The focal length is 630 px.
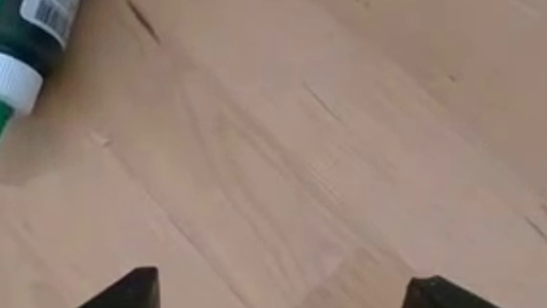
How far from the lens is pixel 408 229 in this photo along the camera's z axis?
20.6cm

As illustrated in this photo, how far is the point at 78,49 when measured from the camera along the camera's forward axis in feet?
0.819

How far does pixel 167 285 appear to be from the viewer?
21.1 cm

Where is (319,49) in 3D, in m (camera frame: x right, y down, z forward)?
(0.016, -0.038, 0.234)

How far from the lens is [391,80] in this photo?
0.225m

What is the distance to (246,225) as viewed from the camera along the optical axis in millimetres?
214

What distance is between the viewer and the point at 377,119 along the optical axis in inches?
8.70

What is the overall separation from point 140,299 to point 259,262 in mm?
123

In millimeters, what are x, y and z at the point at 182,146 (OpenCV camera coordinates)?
(-34, -3, 228)

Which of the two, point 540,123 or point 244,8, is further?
point 244,8

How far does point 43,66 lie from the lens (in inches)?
8.89

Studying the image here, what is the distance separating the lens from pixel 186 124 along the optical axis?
23.1 centimetres

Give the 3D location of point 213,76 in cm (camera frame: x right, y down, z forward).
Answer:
(-2.3, -2.9, 23.6)

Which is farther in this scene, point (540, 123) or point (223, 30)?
point (223, 30)

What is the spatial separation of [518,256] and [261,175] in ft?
0.284

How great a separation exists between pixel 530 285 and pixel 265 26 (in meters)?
0.128

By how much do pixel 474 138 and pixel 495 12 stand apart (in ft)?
0.158

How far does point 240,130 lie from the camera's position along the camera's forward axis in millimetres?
227

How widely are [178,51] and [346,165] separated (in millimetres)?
80

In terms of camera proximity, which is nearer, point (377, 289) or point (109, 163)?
point (377, 289)

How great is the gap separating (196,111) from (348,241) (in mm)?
74
